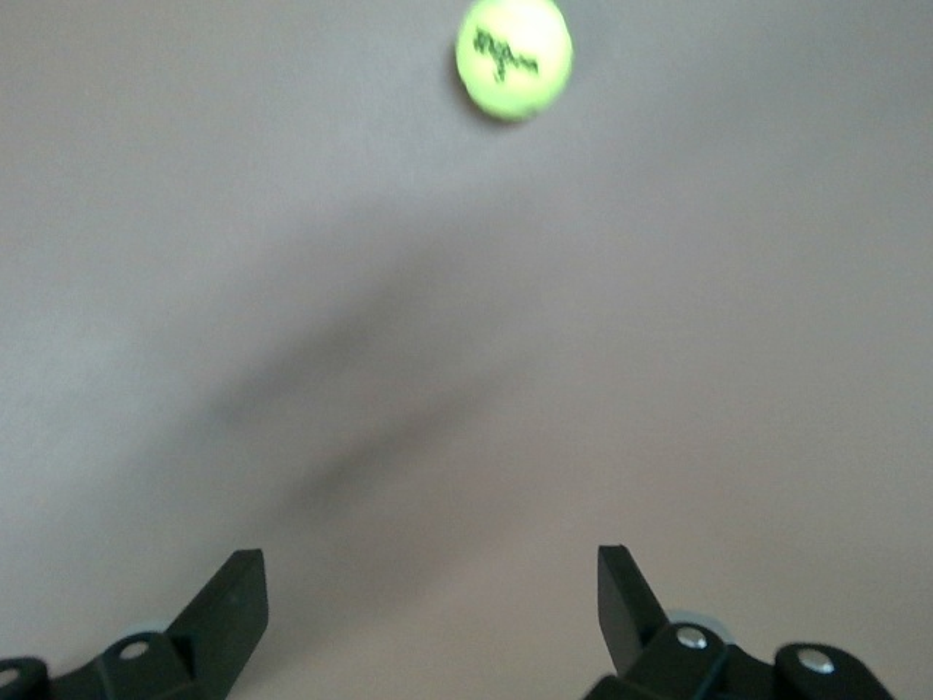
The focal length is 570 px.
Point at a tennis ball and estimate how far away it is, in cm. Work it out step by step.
Pixel: (513, 43)
Endpoints: (457, 60), (572, 60)
Size in pixels = 572 - 457 = 115 px
Real size ~ 6.6 cm
Distance from the camera = focal length * real size / size in pixels = 570 * 6.6 / 115 = 32.7 cm
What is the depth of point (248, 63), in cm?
35.0
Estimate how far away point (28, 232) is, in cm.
36.3
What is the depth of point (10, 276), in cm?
36.9
